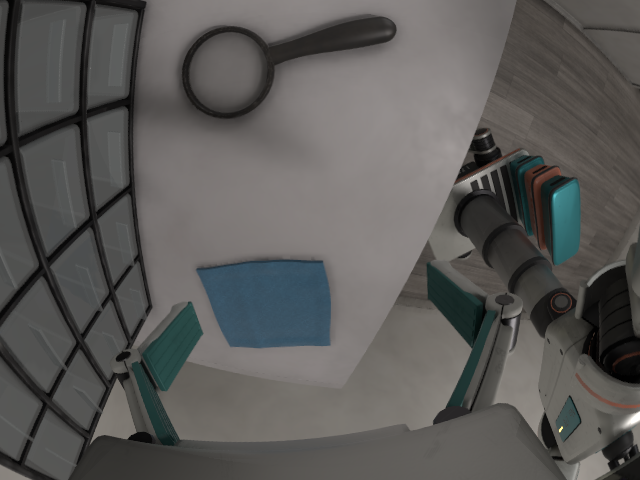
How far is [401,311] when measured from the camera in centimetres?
180.2

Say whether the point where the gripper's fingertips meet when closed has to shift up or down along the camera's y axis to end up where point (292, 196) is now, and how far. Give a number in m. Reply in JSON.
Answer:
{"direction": "up", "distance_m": 0.080}

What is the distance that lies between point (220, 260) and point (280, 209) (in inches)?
4.05

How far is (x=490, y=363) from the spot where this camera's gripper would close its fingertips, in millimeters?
109

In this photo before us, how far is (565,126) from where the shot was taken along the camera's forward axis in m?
1.203

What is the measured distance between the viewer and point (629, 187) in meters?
1.359

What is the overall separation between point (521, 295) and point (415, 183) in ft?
1.815

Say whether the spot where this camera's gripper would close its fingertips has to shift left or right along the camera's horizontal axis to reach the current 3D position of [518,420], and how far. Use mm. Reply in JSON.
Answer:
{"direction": "right", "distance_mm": 43}

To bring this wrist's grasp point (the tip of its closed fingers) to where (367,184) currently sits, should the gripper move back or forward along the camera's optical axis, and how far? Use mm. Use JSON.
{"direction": "forward", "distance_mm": 110}

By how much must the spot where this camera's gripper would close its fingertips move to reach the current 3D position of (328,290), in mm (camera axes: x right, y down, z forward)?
(17, 24, 179)

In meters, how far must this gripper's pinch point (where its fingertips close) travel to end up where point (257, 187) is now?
0.154

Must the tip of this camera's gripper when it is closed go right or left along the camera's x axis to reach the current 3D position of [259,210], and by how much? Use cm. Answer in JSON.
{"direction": "left", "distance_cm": 5.6}

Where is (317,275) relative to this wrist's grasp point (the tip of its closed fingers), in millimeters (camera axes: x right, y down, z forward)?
(4, 4, 167)

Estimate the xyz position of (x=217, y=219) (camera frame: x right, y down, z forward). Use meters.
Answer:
(-0.111, -0.022, 0.301)

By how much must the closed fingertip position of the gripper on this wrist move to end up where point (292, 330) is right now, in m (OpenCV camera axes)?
(-0.032, 0.090, 0.225)

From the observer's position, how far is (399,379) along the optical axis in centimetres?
135.4

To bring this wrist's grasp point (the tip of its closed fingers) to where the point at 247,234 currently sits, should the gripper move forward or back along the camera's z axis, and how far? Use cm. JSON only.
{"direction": "forward", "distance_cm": 14.2}

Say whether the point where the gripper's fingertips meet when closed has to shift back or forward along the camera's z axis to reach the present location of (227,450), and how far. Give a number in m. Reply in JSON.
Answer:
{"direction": "back", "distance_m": 0.122}

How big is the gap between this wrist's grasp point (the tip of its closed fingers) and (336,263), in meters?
0.165

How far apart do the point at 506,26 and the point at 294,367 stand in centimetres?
54.5
